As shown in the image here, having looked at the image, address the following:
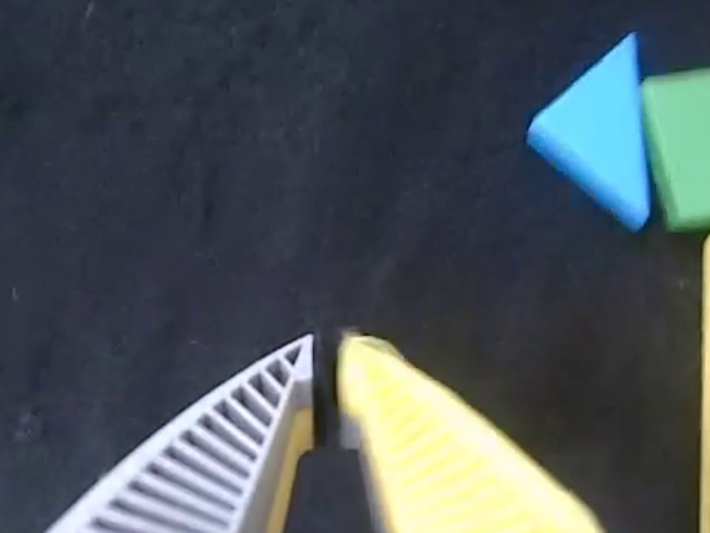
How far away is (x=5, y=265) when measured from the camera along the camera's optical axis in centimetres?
17.7

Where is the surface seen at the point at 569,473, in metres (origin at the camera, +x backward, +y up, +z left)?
(-0.147, -0.043, -0.044)

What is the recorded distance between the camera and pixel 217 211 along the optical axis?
0.566 ft

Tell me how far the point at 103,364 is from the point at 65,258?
1.16 inches

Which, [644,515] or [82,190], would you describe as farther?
[82,190]

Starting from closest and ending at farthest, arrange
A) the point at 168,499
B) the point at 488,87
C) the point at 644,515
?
1. the point at 168,499
2. the point at 644,515
3. the point at 488,87

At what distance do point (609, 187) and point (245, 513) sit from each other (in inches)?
4.22

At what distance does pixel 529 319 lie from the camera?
0.156 metres

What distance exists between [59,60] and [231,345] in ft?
0.312

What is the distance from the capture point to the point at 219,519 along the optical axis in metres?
0.088

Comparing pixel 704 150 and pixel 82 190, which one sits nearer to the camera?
pixel 704 150

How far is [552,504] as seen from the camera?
3.50 inches

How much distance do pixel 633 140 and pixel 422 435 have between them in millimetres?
92

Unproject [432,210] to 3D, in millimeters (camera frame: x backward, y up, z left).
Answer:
(-165, 13, -18)

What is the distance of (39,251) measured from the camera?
176 millimetres

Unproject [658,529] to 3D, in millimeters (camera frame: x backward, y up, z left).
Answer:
(-143, -53, -61)

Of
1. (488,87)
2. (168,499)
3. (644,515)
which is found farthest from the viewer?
(488,87)

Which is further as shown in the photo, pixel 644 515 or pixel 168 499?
pixel 644 515

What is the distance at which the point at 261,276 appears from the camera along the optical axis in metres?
0.167

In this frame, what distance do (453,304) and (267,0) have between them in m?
0.097

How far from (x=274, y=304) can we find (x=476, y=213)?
5.2 centimetres

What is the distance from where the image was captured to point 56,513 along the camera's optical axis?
0.159 metres

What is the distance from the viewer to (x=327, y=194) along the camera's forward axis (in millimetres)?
170
